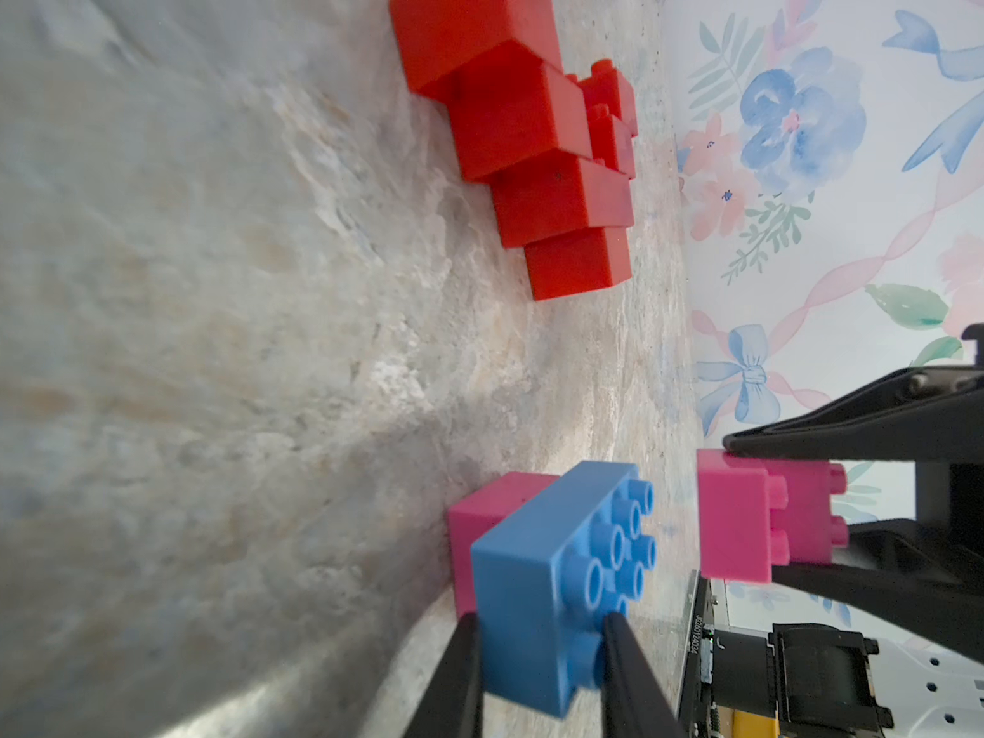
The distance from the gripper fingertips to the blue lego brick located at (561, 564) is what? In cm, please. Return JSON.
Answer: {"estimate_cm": 2.4}
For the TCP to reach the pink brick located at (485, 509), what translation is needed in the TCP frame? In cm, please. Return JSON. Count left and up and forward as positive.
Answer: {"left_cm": 1.5, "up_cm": 1.2, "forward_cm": 2.3}
